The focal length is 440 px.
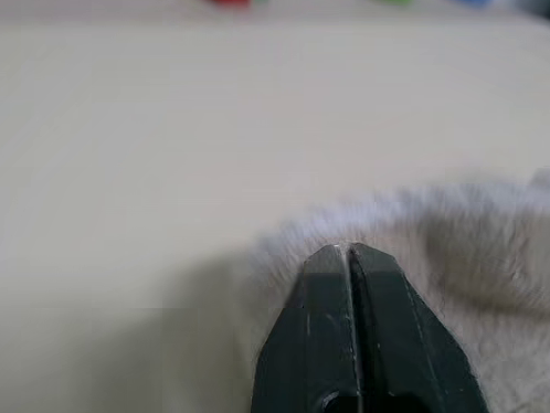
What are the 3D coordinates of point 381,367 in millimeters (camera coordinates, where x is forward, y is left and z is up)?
(60, -15, -23)

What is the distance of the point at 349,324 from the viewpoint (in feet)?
0.21

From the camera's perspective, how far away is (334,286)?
0.07m

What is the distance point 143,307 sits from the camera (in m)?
0.14

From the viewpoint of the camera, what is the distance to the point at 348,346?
61mm

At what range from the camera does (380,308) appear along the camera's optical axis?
0.225 ft

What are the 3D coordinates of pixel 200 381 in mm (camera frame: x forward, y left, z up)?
(127, 22, -51)

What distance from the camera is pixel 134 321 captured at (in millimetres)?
138

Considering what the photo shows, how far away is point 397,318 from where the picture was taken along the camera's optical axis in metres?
0.07

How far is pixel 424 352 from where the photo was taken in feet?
0.20

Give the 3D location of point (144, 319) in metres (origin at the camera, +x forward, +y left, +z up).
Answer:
(0.139, 0.041, -0.036)

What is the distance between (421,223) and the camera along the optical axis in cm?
11.7
